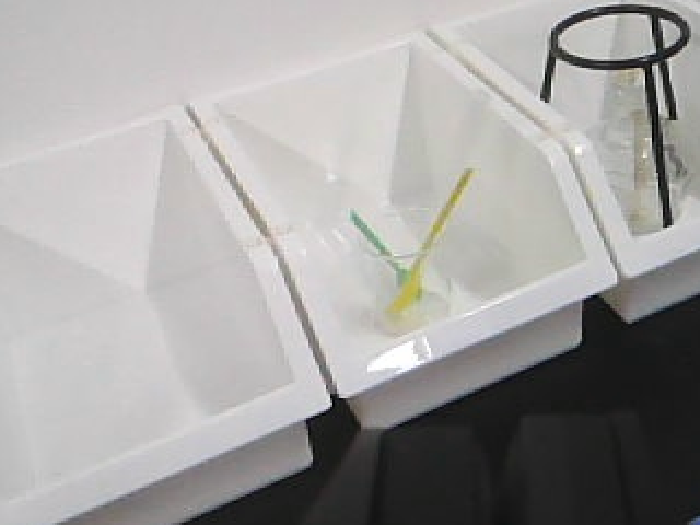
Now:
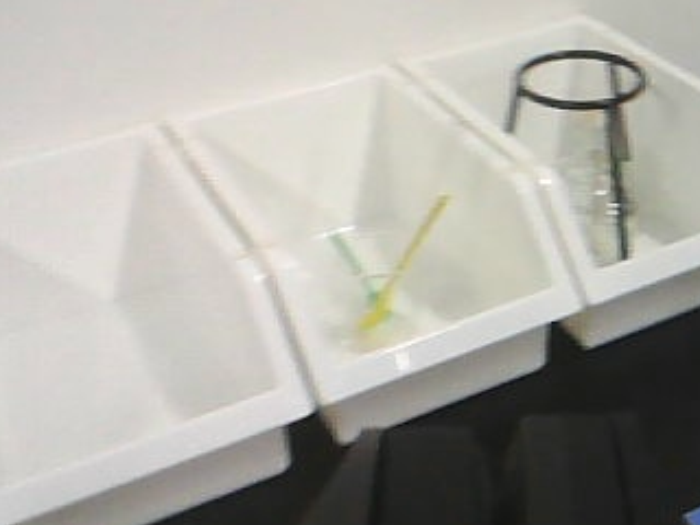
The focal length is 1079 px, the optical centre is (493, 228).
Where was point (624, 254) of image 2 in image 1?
[668, 220]
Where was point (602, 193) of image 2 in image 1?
[646, 156]
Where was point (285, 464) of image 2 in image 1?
[309, 460]
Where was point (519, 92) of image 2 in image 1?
[554, 55]
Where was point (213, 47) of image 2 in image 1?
[230, 25]
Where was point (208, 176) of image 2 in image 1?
[226, 160]
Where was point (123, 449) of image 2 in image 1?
[138, 448]
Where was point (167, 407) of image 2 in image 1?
[197, 398]
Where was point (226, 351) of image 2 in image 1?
[249, 340]
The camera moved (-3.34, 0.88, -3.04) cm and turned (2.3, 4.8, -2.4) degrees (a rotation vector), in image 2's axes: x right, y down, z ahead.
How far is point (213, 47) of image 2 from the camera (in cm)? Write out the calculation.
In image 1: (230, 25)
Lens distortion: small
Corrected for the turn = (230, 25) rotated by (-2.3, -4.8, 2.4) degrees = (142, 52)
Parallax in x = 142 - 213 = -71 px
Pixels from centre = 142 - 493 = -351 px
Depth = (focal length · move right - pixels from centre · move ahead) / parallax = (1079 · (-3.34) - (-351) · (-3.04)) / (-71) = (-3603.86 - 1067.04) / (-71) = -4670.9 / (-71) = 65.8 cm
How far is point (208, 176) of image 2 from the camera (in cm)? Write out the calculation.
In image 1: (226, 160)
Lens distortion: small
Corrected for the turn = (226, 160) rotated by (-2.3, -4.8, 2.4) degrees = (131, 189)
Parallax in x = 131 - 208 = -77 px
Pixels from centre = 131 - 493 = -362 px
Depth = (focal length · move right - pixels from centre · move ahead) / parallax = (1079 · (-3.34) - (-362) · (-3.04)) / (-77) = (-3603.86 - 1100.48) / (-77) = -4704.34 / (-77) = 61.1 cm
